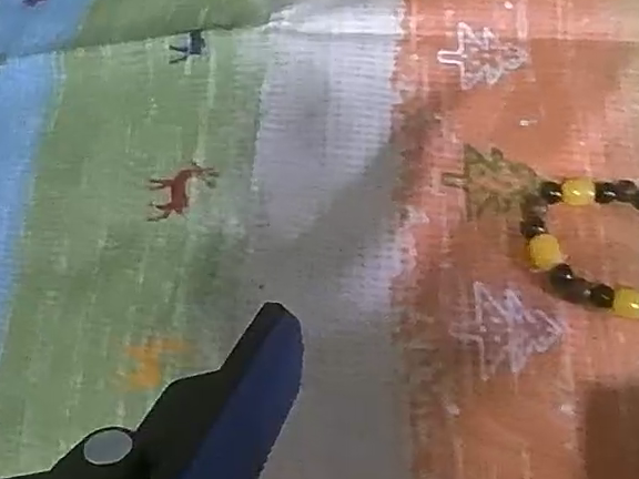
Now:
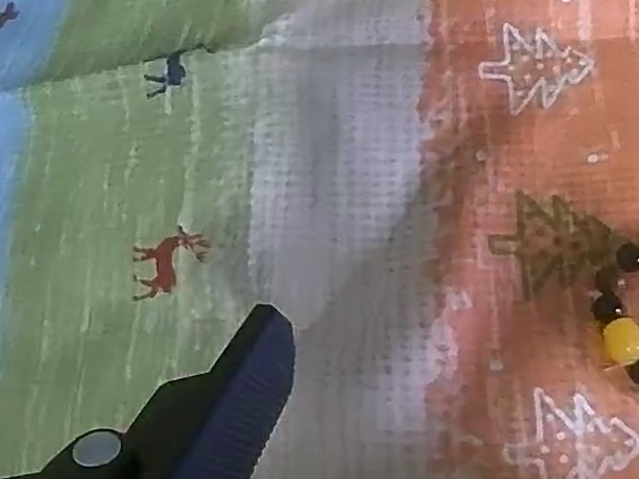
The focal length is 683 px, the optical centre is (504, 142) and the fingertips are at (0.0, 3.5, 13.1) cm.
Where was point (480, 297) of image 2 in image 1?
[435, 216]
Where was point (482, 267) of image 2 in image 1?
[436, 194]
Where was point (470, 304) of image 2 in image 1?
[427, 219]
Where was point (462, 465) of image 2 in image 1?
[417, 336]
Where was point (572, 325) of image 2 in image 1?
[504, 240]
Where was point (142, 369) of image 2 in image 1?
[152, 276]
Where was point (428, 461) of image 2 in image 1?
[390, 334]
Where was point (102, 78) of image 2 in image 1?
[130, 46]
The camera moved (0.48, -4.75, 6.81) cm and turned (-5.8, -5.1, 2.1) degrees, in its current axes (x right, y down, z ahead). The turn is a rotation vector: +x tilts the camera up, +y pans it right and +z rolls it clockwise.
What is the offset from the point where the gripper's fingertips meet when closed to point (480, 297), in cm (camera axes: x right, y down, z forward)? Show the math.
Match in image 1: (435, 216)
Lens distortion: small
Corrected for the turn = (435, 216) rotated by (5.8, 5.1, -2.1) degrees = (498, 148)
Disparity in y = 148 - 297 = -149 px
Pixels from centre = 148 - 142 = 6 px
Depth = (focal length * move down - pixels from centre * move ahead) / disparity = (683 * (-4.75) - 6 * 6.81) / (-149) = (-3244.25 - 40.86) / (-149) = -3285.11 / (-149) = 22.0 cm
Right of the camera = (x - centre x) * depth / focal length = (480 - 504) * 22.0 / 683 = -0.8 cm
Down from the camera = (y - centre y) * depth / focal length = (297 - 142) * 22.0 / 683 = 5.0 cm
Offset = (right, down, depth) - fingertips = (-0.8, 5.0, 22.0) - (0.0, 3.5, 13.1) = (-0.8, 1.5, 8.9) cm
Between the fingers? no
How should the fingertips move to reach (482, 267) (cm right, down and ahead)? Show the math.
Match in image 1: (436, 194)
Lens distortion: small
Corrected for the turn = (436, 194) rotated by (5.8, 5.1, -2.1) degrees = (498, 126)
Disparity in y = 126 - 267 = -141 px
Pixels from centre = 126 - 142 = -16 px
Depth = (focal length * move down - pixels from centre * move ahead) / disparity = (683 * (-4.75) - (-16) * 6.81) / (-141) = (-3244.25 - (-108.96)) / (-141) = -3135.29 / (-141) = 22.2 cm
Right of the camera = (x - centre x) * depth / focal length = (482 - 504) * 22.2 / 683 = -0.7 cm
Down from the camera = (y - centre y) * depth / focal length = (267 - 142) * 22.2 / 683 = 4.1 cm
Offset = (right, down, depth) - fingertips = (-0.7, 4.1, 22.2) - (0.0, 3.5, 13.1) = (-0.7, 0.6, 9.1) cm
Between the fingers? no
